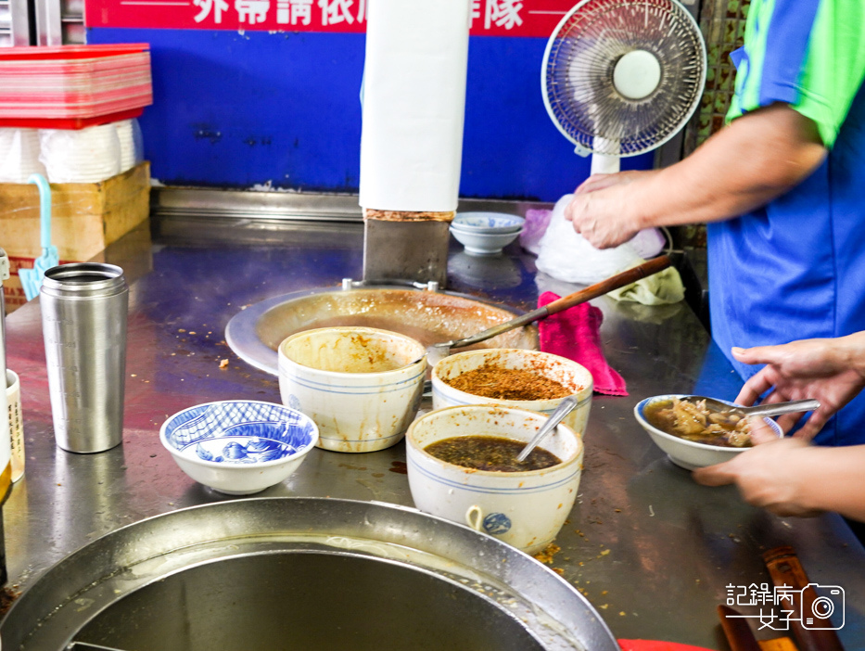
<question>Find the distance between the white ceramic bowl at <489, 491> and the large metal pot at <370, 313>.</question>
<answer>0.70 m.</answer>
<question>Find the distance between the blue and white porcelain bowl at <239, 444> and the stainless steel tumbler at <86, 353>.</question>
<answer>0.17 m.</answer>
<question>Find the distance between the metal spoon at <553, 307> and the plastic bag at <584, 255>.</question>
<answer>0.50 m.</answer>
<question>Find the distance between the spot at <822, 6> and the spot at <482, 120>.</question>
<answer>1.22 m.</answer>
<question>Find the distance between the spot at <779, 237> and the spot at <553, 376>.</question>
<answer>0.31 m.</answer>
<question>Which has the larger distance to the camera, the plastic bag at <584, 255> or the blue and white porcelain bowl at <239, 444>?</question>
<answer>The plastic bag.</answer>
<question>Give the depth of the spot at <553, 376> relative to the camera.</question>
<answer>1.30 m.</answer>
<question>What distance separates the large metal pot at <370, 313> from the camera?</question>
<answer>1.75 m.</answer>
